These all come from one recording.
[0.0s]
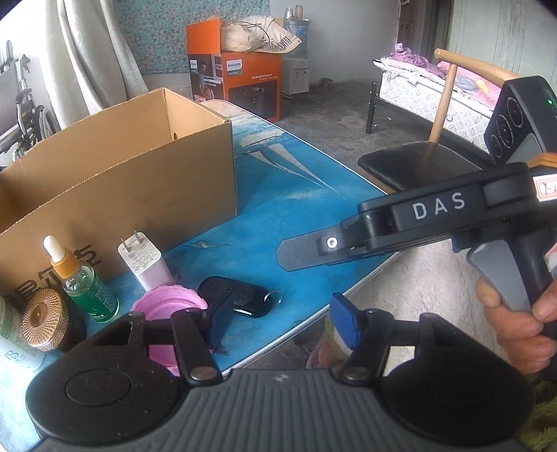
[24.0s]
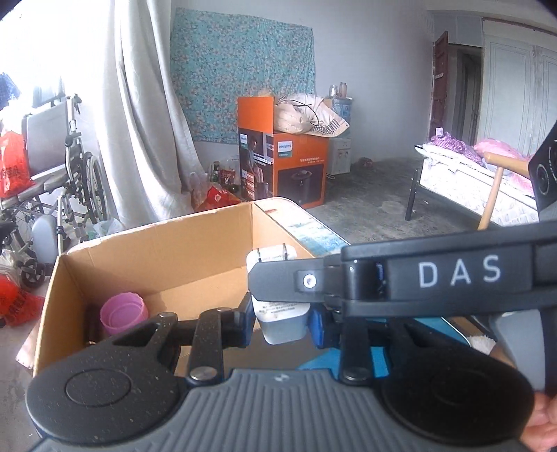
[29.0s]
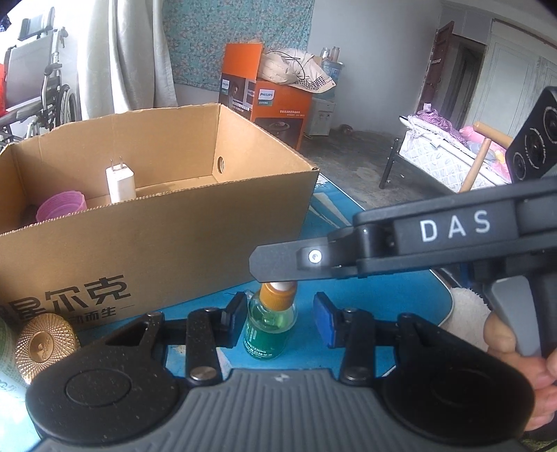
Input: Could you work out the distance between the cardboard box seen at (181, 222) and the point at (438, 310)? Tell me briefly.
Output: About 29.2 cm, straight-line.
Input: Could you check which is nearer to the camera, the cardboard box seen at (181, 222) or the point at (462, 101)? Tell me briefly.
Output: The cardboard box seen at (181, 222).
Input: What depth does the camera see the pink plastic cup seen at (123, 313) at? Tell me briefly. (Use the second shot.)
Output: Around 32.4 cm.
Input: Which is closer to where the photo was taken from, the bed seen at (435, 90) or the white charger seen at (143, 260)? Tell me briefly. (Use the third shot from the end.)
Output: the white charger
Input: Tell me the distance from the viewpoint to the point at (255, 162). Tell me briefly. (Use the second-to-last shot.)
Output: Close to 159.7 cm.
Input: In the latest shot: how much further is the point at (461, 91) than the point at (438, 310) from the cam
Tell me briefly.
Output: Approximately 325.3 cm.
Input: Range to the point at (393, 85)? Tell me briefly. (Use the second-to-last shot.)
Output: Estimated at 248.2 cm.
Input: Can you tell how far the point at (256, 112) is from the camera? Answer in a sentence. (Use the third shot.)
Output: It's roughly 131.2 cm from the lens.
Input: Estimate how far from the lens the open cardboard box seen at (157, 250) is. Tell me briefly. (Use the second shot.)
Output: 35.7 cm, roughly.
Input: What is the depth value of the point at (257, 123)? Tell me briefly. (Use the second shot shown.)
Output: Estimated at 144.1 cm.
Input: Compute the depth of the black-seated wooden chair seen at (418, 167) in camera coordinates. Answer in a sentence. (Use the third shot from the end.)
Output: The black-seated wooden chair seen at (418, 167) sits about 50.9 cm away.
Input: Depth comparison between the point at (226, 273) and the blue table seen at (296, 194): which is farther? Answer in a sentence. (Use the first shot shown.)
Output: I'd go with the blue table seen at (296, 194).
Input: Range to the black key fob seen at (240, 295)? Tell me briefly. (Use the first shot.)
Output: Depth: 21.1 cm.
